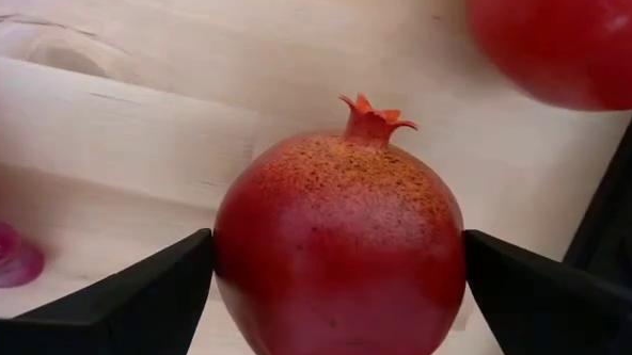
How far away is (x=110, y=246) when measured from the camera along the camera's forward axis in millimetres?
144

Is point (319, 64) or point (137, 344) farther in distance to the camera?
point (319, 64)

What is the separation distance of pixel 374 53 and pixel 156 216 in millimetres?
110

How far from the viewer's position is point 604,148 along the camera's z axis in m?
0.150

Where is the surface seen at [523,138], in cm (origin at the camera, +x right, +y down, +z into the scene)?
(8.8, -1.7, 14.7)

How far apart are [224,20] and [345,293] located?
103 millimetres

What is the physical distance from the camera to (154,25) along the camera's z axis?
12.2cm

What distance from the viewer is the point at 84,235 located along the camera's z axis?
142mm

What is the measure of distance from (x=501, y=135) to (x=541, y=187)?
0.032 metres

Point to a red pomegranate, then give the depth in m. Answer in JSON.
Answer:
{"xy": [338, 257], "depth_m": 0.079}

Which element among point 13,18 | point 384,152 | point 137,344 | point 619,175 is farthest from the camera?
point 619,175

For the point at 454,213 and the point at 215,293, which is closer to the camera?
the point at 454,213

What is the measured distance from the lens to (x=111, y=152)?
133 millimetres

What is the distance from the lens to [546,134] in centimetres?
14.7

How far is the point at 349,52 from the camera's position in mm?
131

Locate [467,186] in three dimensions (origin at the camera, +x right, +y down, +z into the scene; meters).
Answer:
(0.066, 0.004, 0.152)

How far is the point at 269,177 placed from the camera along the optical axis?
0.286 feet

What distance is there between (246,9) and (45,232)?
12.2cm
